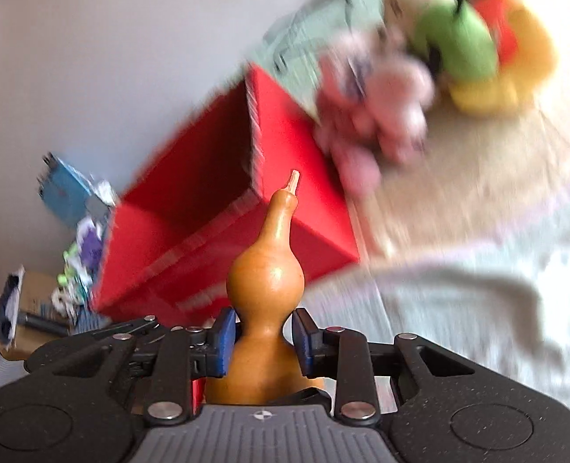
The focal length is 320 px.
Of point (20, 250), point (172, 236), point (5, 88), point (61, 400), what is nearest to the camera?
point (61, 400)

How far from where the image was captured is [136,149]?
2.799 feet

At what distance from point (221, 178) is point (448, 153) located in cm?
26.7

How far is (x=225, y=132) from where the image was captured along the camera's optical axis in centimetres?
34.6

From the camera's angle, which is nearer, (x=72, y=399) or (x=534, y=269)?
(x=72, y=399)

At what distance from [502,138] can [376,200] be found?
0.419ft

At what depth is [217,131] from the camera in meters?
0.345

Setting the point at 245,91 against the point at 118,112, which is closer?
the point at 245,91

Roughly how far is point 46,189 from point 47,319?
1.483ft

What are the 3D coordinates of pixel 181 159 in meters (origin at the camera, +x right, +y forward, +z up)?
(-0.122, 0.372, 0.086)

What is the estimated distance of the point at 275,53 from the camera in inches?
22.40

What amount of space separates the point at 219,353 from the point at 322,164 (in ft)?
0.709

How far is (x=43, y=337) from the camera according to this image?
950mm

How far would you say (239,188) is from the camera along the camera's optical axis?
423 millimetres

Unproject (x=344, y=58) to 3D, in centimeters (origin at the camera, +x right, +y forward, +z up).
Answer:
(4.6, 22.0, 12.9)

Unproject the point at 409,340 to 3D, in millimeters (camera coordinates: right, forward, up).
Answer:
(36, 86, -31)

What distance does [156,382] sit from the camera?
0.062 m

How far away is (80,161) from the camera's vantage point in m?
0.861

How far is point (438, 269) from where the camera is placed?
229 mm

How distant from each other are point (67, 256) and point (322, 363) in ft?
3.784

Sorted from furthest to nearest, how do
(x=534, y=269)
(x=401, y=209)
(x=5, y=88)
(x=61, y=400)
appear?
1. (x=5, y=88)
2. (x=401, y=209)
3. (x=534, y=269)
4. (x=61, y=400)

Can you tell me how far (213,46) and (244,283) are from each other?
68.6cm

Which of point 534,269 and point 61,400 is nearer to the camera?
point 61,400
